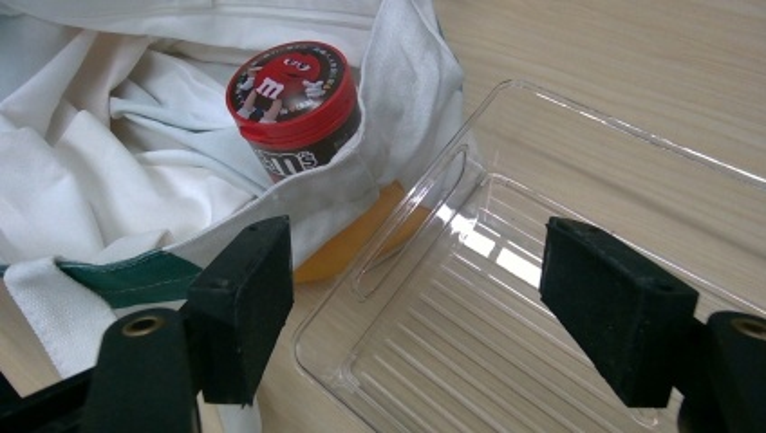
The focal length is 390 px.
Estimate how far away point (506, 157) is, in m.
0.25
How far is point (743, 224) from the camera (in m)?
0.21
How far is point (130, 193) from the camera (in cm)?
24.4
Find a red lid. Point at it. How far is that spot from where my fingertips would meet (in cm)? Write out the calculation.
Where the fingertips would meet: pixel (413, 246), depth: about 11.2 cm
Red lid: pixel (291, 92), depth: about 18.5 cm
Ahead = object depth - fingertip depth = 18.5 - 11.2 = 7.3 cm
Right of the fingertips: about -5.1 cm
Down from the fingertips: about -6.7 cm
Distance = sqrt(ahead^2 + right^2 + down^2) = sqrt(7.3^2 + (-5.1)^2 + (-6.7)^2) = 11.1 cm
